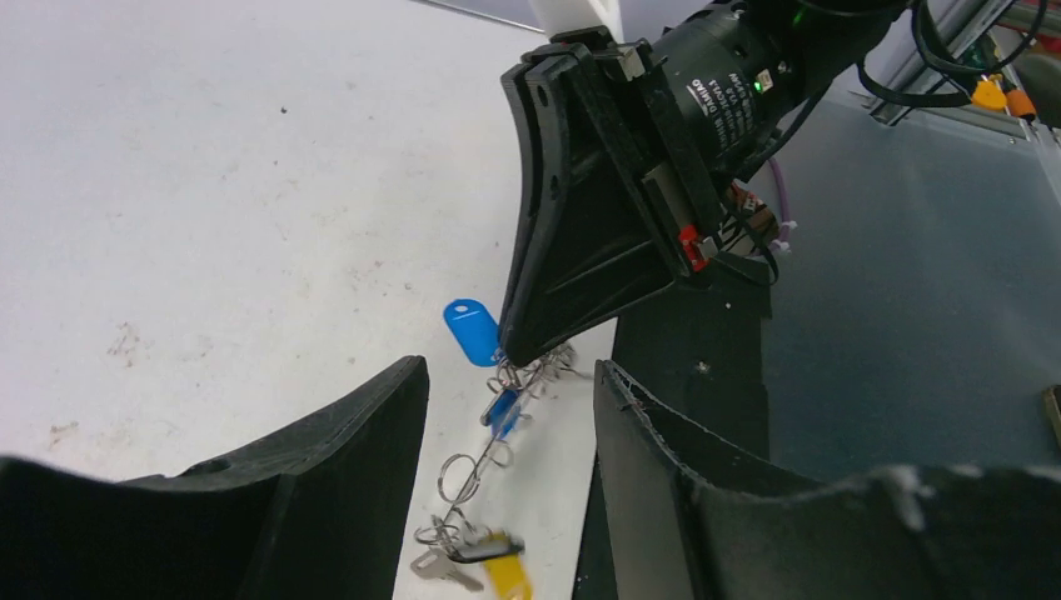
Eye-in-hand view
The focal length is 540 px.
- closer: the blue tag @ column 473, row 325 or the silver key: the blue tag
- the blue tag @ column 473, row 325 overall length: 36 millimeters
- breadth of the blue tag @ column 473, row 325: 19 millimeters
